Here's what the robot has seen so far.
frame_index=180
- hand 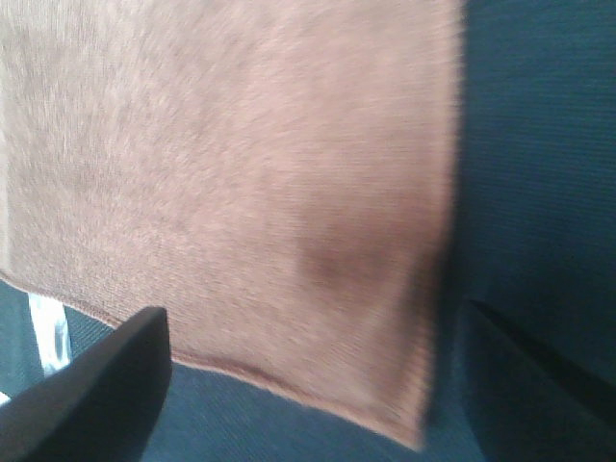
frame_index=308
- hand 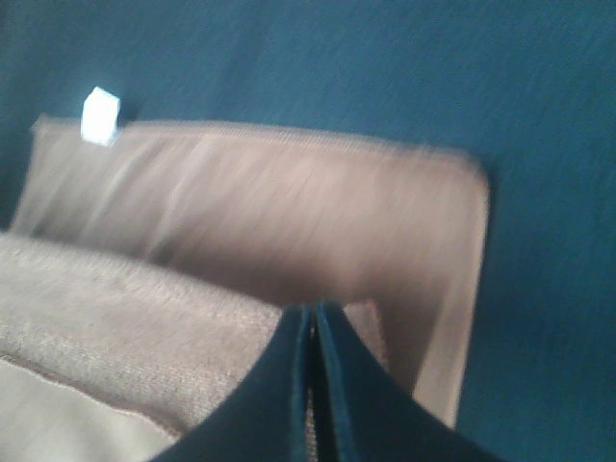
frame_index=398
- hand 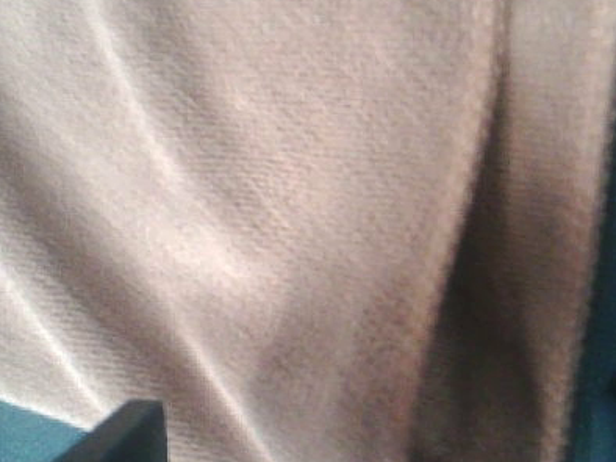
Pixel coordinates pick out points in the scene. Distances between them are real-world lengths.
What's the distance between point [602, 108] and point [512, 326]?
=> 37 millimeters
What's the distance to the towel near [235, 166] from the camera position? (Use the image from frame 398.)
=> 145 millimeters
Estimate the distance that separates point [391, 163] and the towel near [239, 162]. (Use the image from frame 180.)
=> 55 millimeters
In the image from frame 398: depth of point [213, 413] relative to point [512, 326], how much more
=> 39 millimeters
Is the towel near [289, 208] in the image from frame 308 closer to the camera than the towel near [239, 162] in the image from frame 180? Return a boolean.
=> false
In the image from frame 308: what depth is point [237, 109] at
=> 308 millimeters
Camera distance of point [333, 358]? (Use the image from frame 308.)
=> 89 millimeters
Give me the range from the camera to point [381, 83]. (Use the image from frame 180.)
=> 135 millimeters
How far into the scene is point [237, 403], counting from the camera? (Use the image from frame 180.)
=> 184 millimeters
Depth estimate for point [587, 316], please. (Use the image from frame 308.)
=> 205 millimeters
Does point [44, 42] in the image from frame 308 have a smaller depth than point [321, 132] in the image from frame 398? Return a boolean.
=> false
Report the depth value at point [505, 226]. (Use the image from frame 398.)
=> 120 millimeters
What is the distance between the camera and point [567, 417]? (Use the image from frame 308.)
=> 198 millimeters
